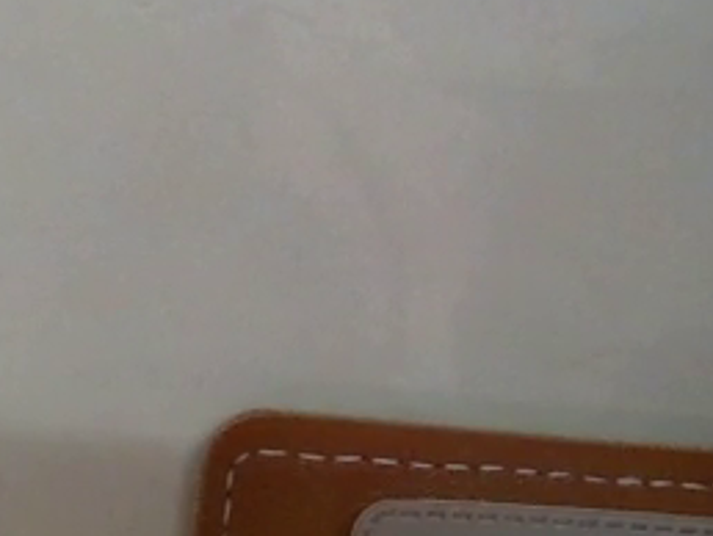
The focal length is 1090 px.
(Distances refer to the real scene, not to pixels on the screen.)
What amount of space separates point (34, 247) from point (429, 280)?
3.1cm

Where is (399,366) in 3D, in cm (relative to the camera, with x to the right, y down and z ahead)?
(0.3, 0.8, 9.0)

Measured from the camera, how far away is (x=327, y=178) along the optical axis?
8.6 cm

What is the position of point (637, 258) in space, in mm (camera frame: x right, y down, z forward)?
(22, -1, 94)

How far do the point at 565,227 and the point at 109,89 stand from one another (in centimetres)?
3.8

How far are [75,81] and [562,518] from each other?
52 millimetres

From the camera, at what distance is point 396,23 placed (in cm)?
8.6

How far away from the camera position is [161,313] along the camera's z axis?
84 mm

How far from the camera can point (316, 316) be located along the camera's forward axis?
8.7cm

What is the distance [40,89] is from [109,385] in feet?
0.08

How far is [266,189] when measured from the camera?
0.09 metres

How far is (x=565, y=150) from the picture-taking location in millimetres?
91

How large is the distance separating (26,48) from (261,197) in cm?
2.1

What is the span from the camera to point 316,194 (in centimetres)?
8.6

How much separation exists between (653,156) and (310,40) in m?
0.03

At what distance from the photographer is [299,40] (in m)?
0.08

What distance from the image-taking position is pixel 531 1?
88 millimetres

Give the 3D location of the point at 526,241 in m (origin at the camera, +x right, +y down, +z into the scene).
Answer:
(0.013, -0.002, 0.091)
